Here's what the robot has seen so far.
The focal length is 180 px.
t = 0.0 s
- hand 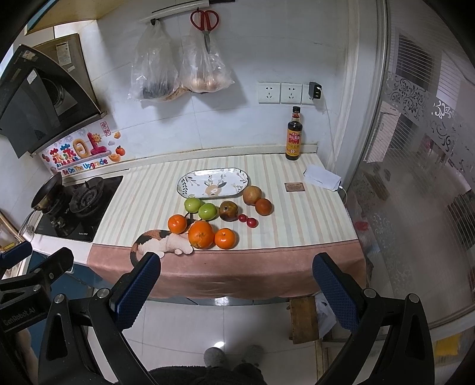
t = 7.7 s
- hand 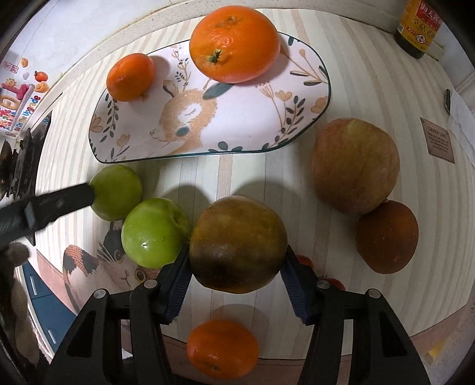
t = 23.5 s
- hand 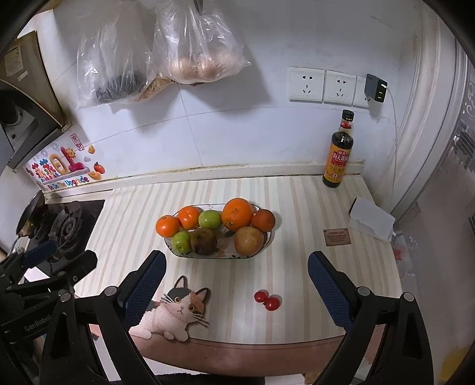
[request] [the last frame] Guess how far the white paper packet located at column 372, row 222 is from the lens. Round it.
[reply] Roughly 40 cm.
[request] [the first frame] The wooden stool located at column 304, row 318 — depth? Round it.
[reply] Roughly 83 cm.
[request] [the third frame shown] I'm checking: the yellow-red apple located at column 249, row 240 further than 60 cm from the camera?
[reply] No.
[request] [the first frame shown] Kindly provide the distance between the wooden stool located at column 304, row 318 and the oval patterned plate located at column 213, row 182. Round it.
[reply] Roughly 89 cm.
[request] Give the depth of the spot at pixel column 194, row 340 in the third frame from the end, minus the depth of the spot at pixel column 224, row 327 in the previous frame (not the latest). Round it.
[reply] 79 cm.
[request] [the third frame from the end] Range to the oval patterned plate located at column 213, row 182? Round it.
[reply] Roughly 72 cm.
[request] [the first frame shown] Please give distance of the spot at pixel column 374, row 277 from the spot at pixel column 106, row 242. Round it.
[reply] Roughly 107 cm.
